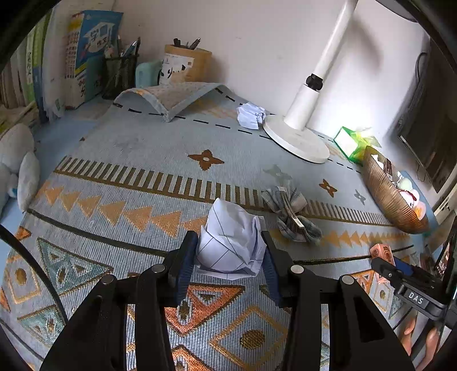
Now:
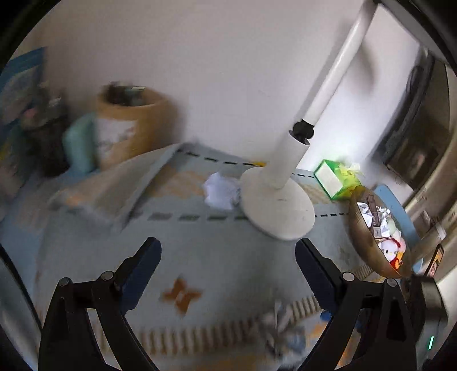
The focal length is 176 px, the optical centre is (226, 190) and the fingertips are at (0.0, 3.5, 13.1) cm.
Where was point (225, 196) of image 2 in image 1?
[253, 115]
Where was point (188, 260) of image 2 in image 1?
[217, 144]
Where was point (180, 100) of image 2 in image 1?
[221, 59]
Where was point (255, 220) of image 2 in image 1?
[275, 136]
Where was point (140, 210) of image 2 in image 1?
[185, 116]
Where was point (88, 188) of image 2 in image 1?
[153, 88]
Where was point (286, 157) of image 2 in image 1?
[301, 101]
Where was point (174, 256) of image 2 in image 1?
[206, 140]
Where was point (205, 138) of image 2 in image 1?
[240, 92]
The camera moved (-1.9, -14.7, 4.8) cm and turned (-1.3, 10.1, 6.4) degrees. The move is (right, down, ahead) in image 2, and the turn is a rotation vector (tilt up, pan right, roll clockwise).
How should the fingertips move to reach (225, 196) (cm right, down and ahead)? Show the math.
Same point in image 1: (253, 115)
Lens distortion: too large to triangulate
Depth ≈ 23.6 cm
Right of the camera = (x - centre x) × depth / focal length = (225 - 226) × 23.6 / 176 = -0.1 cm
Down from the camera = (y - centre y) × depth / focal length = (196 - 190) × 23.6 / 176 = 0.8 cm
From the fingertips = (right, down, depth) - fingertips = (-0.1, 0.8, 23.6) - (0.0, 3.5, 13.1) = (-0.1, -2.7, 10.5) cm
Between the fingers? no
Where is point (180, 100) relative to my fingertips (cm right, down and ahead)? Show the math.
Same point in image 1: (221, 59)
Lens distortion: too large to triangulate
Depth ≈ 24.6 cm
Right of the camera ≈ -7.3 cm
Down from the camera ≈ -14.2 cm
From the fingertips = (right, down, depth) - fingertips = (-7.3, -14.2, 24.6) - (0.0, 3.5, 13.1) = (-7.3, -17.7, 11.5) cm
Between the fingers? no
